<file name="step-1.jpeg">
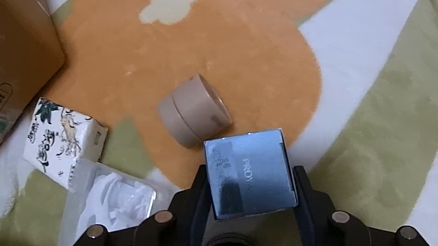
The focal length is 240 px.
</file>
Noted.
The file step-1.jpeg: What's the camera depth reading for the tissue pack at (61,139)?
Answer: approx. 108 mm
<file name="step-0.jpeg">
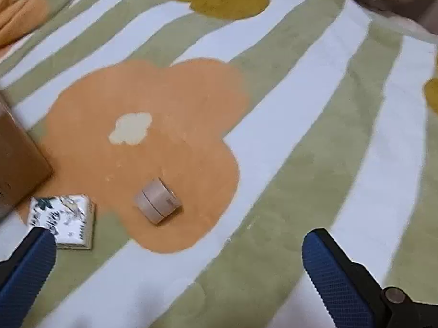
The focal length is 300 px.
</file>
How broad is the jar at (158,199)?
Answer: approx. 31 mm
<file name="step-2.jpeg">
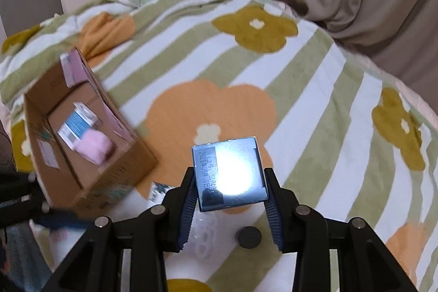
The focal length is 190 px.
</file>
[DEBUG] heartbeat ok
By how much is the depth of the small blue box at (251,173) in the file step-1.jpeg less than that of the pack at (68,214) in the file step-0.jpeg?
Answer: 151 mm
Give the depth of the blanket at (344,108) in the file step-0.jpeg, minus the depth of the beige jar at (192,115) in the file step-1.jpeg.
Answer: 199 mm
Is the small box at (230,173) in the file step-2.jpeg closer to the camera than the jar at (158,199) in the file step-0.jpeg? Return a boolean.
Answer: true
